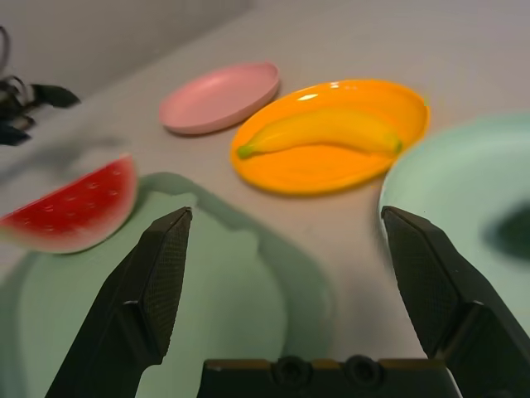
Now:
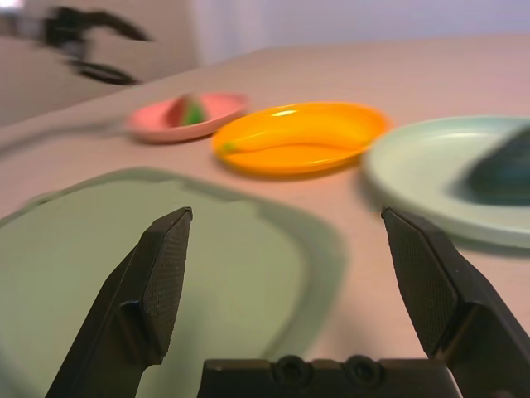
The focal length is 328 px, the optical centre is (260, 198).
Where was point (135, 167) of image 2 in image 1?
[160, 169]
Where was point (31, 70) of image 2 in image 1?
[85, 42]
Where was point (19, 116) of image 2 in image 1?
[83, 89]
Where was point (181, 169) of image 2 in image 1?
[200, 175]
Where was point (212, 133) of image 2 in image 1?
[241, 122]
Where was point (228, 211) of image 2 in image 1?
[232, 239]
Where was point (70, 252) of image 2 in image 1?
[92, 277]
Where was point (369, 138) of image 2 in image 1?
[407, 141]
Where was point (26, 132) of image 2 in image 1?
[82, 115]
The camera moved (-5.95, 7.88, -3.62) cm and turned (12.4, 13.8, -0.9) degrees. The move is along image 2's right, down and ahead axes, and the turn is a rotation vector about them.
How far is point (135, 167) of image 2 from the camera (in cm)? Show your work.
Match in image 1: (160, 169)
Lens distortion: small
With the camera's turn undone = (160, 169) rotated by (-12.4, -13.8, 0.9) degrees = (64, 239)
Disparity in y = 239 - 167 = 72 px
Pixels from centre = 239 - 198 = 41 px
Depth = (focal length × move down - pixels from centre × move ahead) / disparity = (328 × 7.88 - 41 × (-3.62)) / 72 = (2584.64 - (-148.42)) / 72 = 2733.06 / 72 = 38.0 cm
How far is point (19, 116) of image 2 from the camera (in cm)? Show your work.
Match in image 1: (83, 89)
Lens distortion: small
With the camera's turn undone = (83, 89) rotated by (-12.4, -13.8, 0.9) degrees = (-21, 148)
Disparity in x = -21 - 19 = -40 px
Pixels from centre = -21 - 260 = -281 px
Depth = (focal length × move right - pixels from centre × move ahead) / disparity = (328 × (-5.95) - (-281) × (-3.62)) / (-40) = (-1951.6 - 1017.22) / (-40) = -2968.82 / (-40) = 74.2 cm
